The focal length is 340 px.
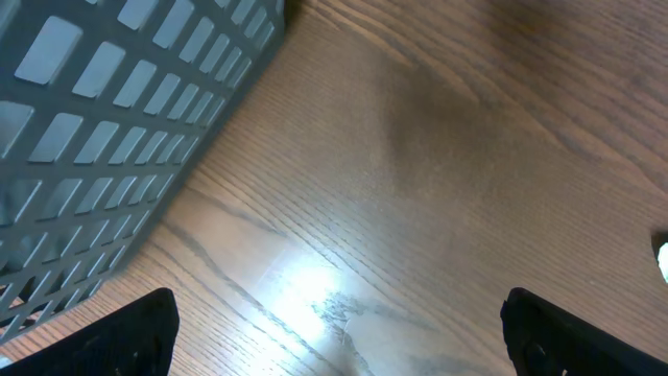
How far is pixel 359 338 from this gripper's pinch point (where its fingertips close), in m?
0.221

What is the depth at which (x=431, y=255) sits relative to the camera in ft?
0.932

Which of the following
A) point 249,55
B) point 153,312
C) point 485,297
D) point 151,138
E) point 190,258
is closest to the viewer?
point 153,312

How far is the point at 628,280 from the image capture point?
261mm

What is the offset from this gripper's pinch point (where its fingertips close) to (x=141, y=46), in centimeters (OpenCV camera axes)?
(-9.1, -10.1, 6.4)

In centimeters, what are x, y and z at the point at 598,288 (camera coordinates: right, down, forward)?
(20.7, 7.9, 26.4)

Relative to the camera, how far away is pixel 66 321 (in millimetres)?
338

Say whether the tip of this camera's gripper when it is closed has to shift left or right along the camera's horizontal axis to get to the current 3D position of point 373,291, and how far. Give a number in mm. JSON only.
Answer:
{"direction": "right", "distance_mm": 32}

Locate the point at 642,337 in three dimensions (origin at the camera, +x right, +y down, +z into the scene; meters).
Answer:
(0.236, 0.115, 0.260)

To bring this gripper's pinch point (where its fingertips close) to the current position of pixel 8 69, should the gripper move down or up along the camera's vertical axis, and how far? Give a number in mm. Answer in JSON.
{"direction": "up", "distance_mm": 75}

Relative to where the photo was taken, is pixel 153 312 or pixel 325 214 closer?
pixel 153 312

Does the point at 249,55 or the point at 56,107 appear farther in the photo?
the point at 249,55

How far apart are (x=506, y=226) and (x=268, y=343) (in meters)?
0.230

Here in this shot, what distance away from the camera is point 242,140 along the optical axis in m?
0.309

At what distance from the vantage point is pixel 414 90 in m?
0.287

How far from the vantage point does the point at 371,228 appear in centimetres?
29.2

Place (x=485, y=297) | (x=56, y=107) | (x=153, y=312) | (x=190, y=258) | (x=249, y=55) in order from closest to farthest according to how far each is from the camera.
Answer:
(x=153, y=312) < (x=56, y=107) < (x=249, y=55) < (x=485, y=297) < (x=190, y=258)

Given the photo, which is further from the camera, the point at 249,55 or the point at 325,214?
the point at 325,214

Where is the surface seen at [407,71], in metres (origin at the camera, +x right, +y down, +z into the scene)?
(0.060, -0.100, 0.288)

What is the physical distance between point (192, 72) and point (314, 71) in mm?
121

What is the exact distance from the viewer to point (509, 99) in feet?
0.903

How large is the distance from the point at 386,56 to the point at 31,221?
264 millimetres

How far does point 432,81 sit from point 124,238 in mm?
282

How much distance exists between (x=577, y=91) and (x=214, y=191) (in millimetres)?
319

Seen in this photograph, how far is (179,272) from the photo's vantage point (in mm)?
319

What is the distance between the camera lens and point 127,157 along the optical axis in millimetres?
202

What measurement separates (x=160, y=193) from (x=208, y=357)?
161 mm
